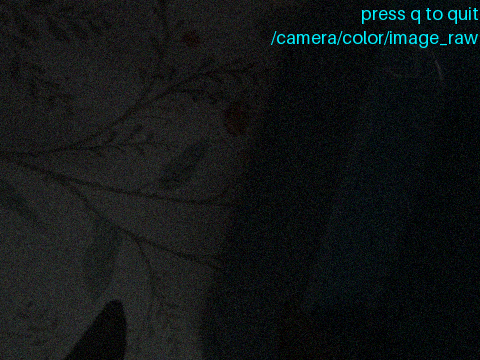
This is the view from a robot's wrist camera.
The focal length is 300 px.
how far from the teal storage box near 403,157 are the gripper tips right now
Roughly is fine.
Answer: 7 inches.
